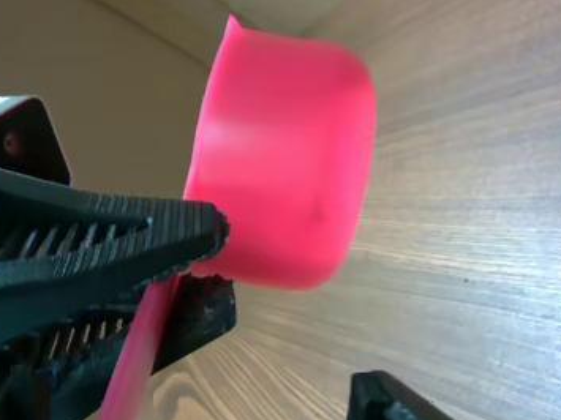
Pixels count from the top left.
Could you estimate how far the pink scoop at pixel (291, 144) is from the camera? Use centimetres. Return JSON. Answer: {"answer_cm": 12.0}
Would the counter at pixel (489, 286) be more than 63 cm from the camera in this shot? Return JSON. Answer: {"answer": false}
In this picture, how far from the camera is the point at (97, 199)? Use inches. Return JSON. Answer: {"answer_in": 4.7}
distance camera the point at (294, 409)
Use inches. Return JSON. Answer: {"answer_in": 18.1}
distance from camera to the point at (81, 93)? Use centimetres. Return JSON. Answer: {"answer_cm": 80.4}
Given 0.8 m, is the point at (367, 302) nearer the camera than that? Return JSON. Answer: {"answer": true}
